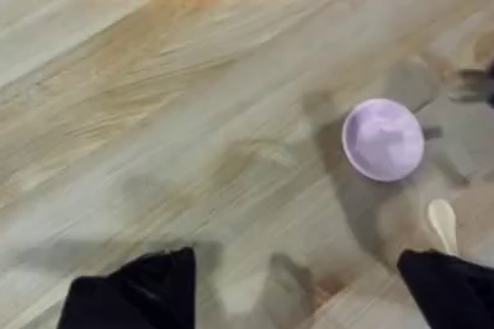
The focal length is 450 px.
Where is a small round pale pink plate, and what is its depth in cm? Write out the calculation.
Position in the image: (381, 129)
Endpoints: (353, 109), (413, 170)
Size in pixels = √((413 - 353)² + (170 - 109)²) = 86 px
Physical size ≈ 9.5 cm
Depth = focal length × physical size / size in pixels = 450 × 9.5 / 86 = 49.7 cm
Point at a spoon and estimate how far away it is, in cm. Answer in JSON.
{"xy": [441, 216], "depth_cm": 50.3}
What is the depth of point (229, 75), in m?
0.519
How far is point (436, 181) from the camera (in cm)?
51.1
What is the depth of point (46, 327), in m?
0.453
